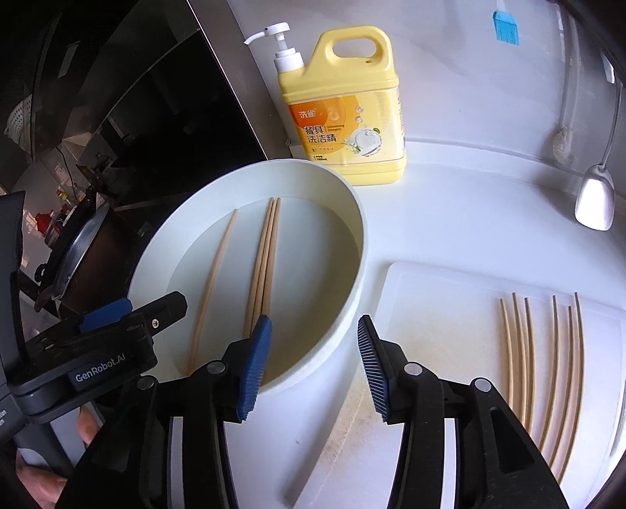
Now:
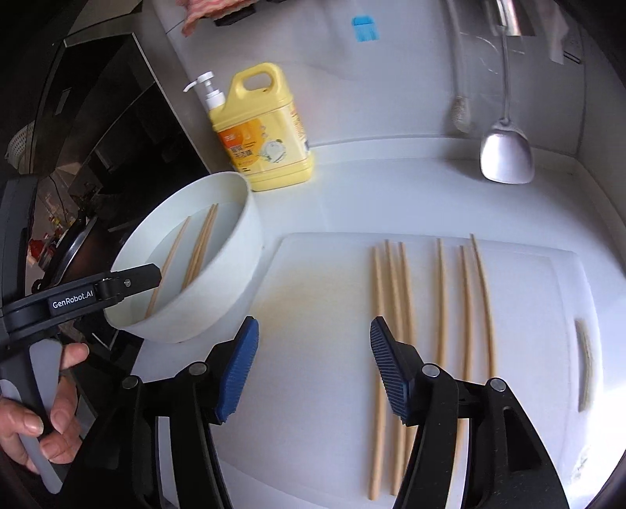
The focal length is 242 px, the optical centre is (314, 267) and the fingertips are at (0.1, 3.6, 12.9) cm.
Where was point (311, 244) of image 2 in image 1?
[428, 283]
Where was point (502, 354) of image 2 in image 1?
[581, 422]
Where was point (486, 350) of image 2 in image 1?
[574, 419]
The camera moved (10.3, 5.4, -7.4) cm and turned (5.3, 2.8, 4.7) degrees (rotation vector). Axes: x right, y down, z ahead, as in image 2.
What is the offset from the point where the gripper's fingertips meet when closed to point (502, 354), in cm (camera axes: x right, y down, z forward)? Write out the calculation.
Match in image 1: (581, 422)
Lens distortion: too large to triangulate
Estimated depth ≈ 14.6 cm
Right of the camera ≈ 15.6 cm
Down from the camera ≈ 7.2 cm
Offset = (right, down, depth) - fingertips = (15.6, 7.2, 14.6) - (0.1, 3.6, 12.9) = (15.5, 3.6, 1.7) cm
If I closed now, would that point be between the fingertips? no
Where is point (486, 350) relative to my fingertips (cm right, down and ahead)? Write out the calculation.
Match in image 1: (574, 419)
Lens distortion: too large to triangulate
Estimated depth ≈ 15.4 cm
Right of the camera ≈ 14.3 cm
Down from the camera ≈ 6.9 cm
Offset = (right, down, depth) - fingertips = (14.3, 6.9, 15.4) - (0.1, 3.6, 12.9) = (14.2, 3.3, 2.5) cm
If I closed now, would that point be between the fingertips? no
